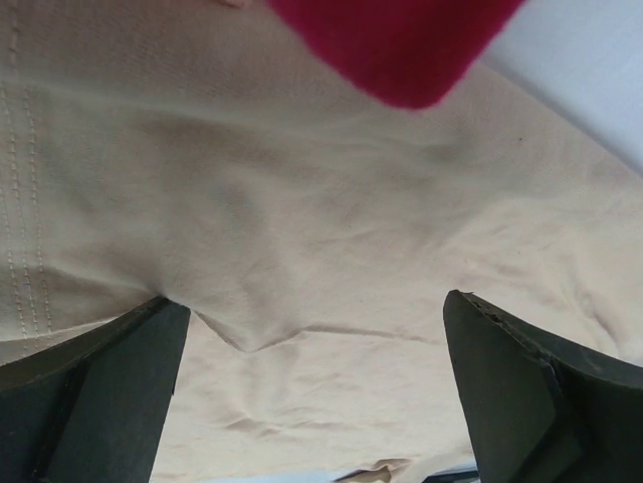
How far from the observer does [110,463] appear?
9.2 centimetres

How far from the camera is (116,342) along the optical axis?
9.5cm

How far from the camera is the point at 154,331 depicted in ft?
0.38

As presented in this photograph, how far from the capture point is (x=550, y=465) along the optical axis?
80 millimetres

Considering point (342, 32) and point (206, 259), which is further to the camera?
point (206, 259)

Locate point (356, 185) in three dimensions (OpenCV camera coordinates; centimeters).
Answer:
(1.0, -1.7, 12.9)

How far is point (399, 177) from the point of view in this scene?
0.13 meters

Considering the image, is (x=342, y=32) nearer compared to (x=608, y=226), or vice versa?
(x=342, y=32)

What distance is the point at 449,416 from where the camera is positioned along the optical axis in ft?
1.16

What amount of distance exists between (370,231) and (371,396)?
6.36 inches

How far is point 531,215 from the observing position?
0.509 ft

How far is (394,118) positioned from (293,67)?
0.03m

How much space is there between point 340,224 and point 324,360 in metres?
0.10

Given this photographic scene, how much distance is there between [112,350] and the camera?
93 millimetres

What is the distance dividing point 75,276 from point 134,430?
4.7 cm

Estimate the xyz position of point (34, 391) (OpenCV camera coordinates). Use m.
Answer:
(-0.045, 0.024, 0.068)

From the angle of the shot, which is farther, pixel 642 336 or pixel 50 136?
pixel 642 336

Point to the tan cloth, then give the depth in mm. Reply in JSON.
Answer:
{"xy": [306, 252], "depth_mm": 147}
